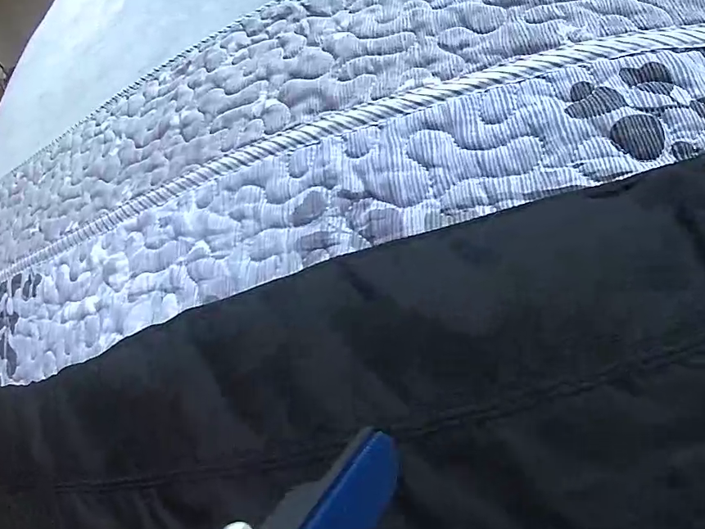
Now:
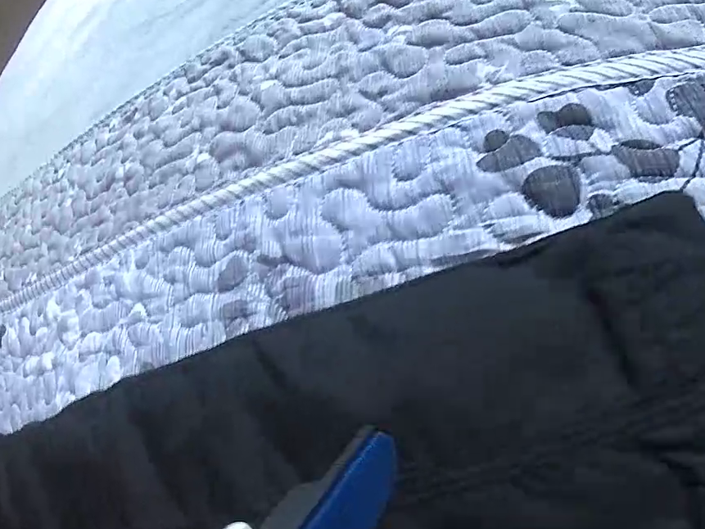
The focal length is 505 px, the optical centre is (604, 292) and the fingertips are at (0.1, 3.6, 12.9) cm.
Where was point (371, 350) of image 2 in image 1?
[472, 270]
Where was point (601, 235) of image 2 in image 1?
[692, 171]
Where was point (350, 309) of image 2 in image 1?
[443, 235]
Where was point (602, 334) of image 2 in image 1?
[696, 253]
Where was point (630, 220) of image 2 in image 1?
out of view
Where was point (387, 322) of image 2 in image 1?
[488, 244]
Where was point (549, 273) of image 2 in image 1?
[646, 201]
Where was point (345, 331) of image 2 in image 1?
[444, 253]
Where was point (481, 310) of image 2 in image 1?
[583, 232]
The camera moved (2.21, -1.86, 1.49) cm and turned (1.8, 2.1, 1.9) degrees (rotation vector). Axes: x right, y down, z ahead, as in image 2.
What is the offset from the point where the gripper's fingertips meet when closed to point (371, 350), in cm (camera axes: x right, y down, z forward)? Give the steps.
Same point in image 1: (472, 270)
Lens distortion: too large to triangulate
Depth by eye ≈ 13.5 cm
Right of the camera ≈ -6.8 cm
Down from the camera ≈ 1.7 cm
Offset = (right, down, depth) - fingertips = (-6.8, 1.7, 13.5) - (0.1, 3.6, 12.9) = (-6.9, -1.9, 0.6) cm
Would closing now pinch that exact spot? no
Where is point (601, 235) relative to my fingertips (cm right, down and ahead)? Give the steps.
Same point in image 1: (692, 171)
Lens distortion: small
Without the rotation = (692, 171) rotated by (-1.8, -2.1, -1.9) degrees = (669, 186)
Disparity in x = 669 - 601 = 68 px
Pixels from centre = 669 - 604 = 65 px
Depth = (focal length · move right - pixels from centre · move ahead) / disparity = (505 · 2.21 - 65 · 1.49) / 68 = (1116.05 - 96.85) / 68 = 1019.2 / 68 = 15.0 cm
Right of the camera = (x - centre x) · depth / focal length = (601 - 604) · 15.0 / 505 = -0.1 cm
Down from the camera = (y - centre y) · depth / focal length = (235 - 292) · 15.0 / 505 = -1.7 cm
Offset = (right, down, depth) - fingertips = (-0.1, -1.7, 15.0) - (0.1, 3.6, 12.9) = (-0.2, -5.3, 2.1) cm
Would closing now pinch that exact spot? no
